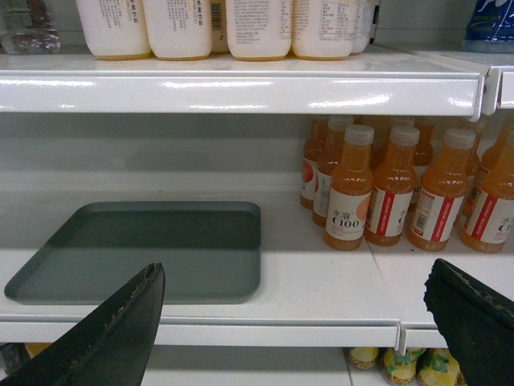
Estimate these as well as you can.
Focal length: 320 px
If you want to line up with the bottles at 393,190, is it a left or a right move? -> right
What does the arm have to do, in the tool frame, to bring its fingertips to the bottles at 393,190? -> right by 18.1 cm; down by 16.2 cm; forward by 35.3 cm
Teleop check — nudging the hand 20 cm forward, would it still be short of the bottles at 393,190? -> yep
